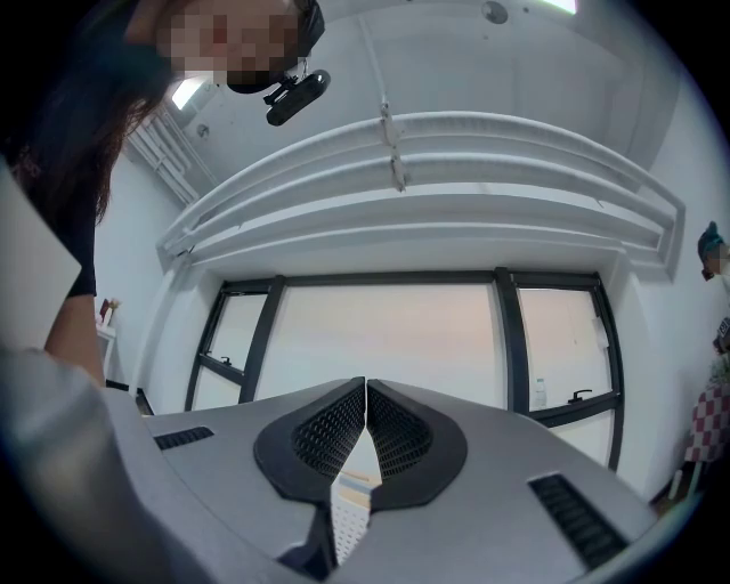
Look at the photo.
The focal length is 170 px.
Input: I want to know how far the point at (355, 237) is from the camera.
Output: It's about 100 centimeters away.
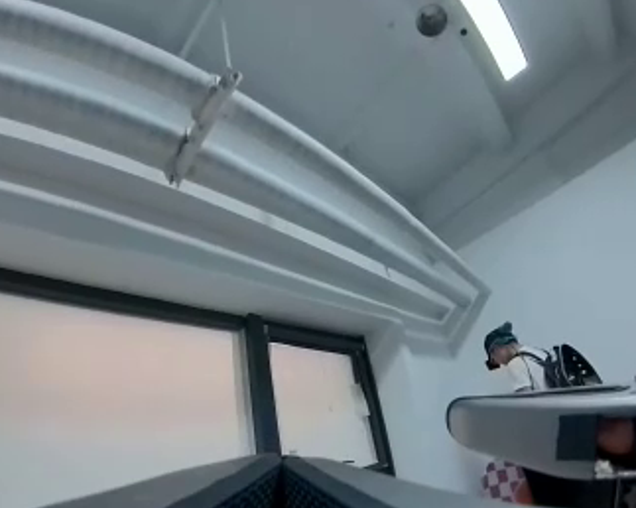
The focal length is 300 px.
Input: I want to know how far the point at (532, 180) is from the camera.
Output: It's about 253 centimeters away.
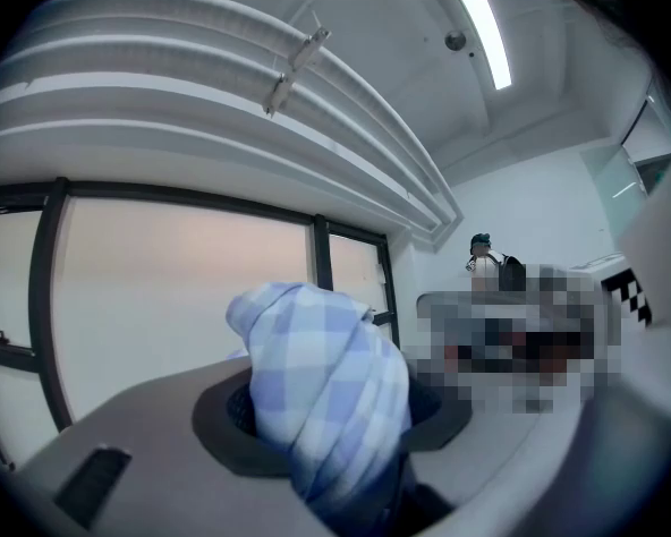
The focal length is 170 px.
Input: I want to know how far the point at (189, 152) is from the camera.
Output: It's about 50 centimeters away.
